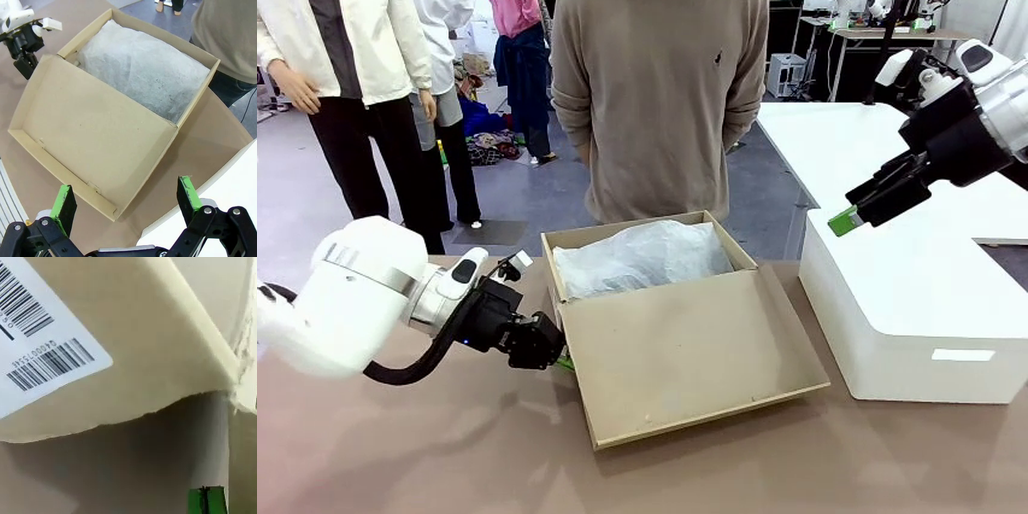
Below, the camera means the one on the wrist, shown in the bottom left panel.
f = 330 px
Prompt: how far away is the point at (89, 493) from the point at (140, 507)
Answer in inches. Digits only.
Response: 1.7

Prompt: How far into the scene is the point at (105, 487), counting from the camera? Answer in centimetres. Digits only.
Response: 19.2

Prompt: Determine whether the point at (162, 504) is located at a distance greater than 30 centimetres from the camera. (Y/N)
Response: N.

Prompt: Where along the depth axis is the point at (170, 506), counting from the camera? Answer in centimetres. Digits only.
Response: 23.1

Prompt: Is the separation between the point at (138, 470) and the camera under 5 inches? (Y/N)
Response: N.

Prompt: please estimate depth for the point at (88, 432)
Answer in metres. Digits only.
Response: 0.193

